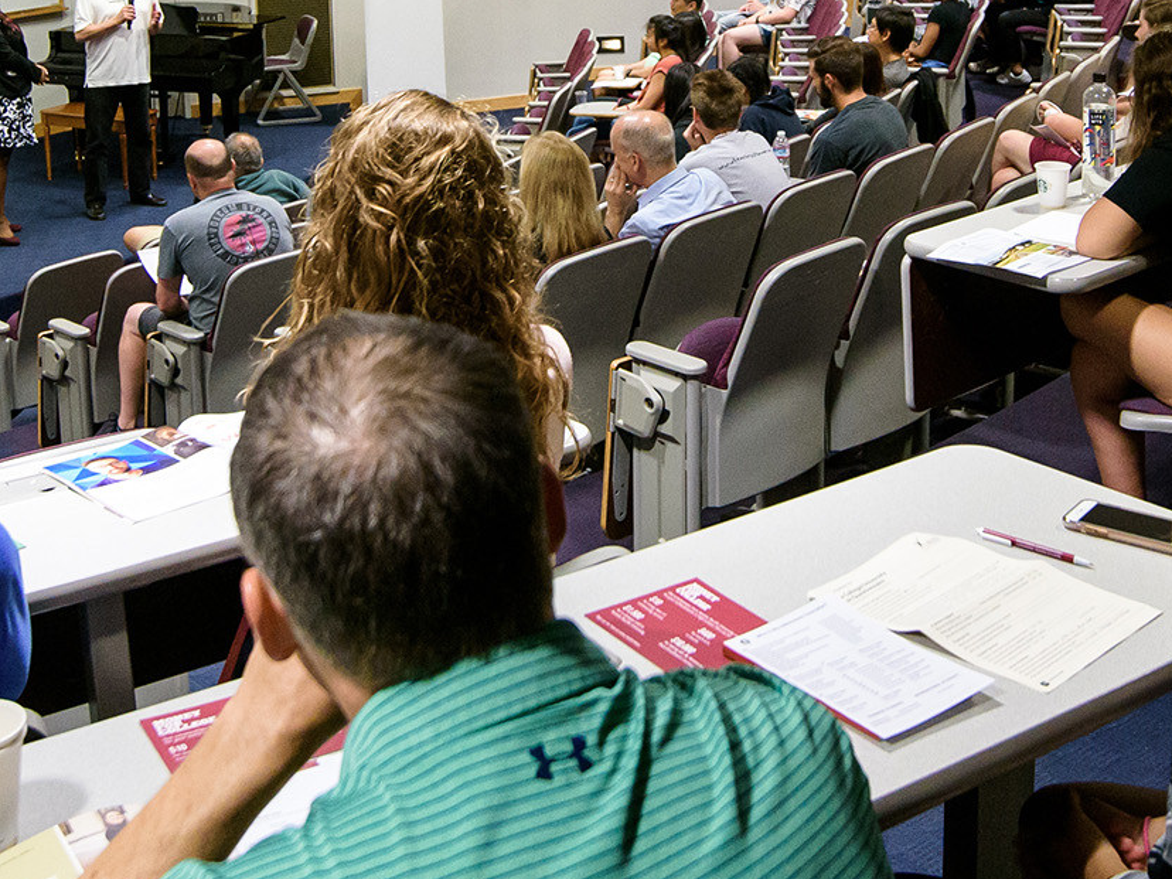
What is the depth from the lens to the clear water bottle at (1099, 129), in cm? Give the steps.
Edge pixels: (1100, 77), (1098, 195)
Real size parallel to the image plane ≈ 34.2 cm
Size in the image = sqrt((1100 - 1098)^2 + (195 - 77)^2) = 118 px
Focal length ≈ 1670 px
Distance from the camera = focal length * real size / size in the image = 1670 * 34.2 / 118 = 484.0 cm
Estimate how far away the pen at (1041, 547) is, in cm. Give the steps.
Edge pixels: (976, 530), (1092, 564)
Real size parallel to the image plane ≈ 16.6 cm
Size in the image = sqrt((1092 - 976)^2 + (564 - 530)^2) = 121 px
Distance from the camera = focal length * real size / size in the image = 1670 * 16.6 / 121 = 229.1 cm
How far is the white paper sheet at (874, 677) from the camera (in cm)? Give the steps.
Edge pixels: (725, 644), (991, 682)
Real size parallel to the image plane ≈ 31.4 cm
Size in the image = sqrt((991 - 725)^2 + (682 - 644)^2) = 269 px
Distance from the camera = focal length * real size / size in the image = 1670 * 31.4 / 269 = 194.9 cm
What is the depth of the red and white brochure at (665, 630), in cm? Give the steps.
Edge pixels: (587, 613), (765, 623)
Real size parallel to the image plane ≈ 22.0 cm
Size in the image = sqrt((765 - 587)^2 + (623 - 613)^2) = 178 px
Distance from the camera = focal length * real size / size in the image = 1670 * 22.0 / 178 = 206.4 cm
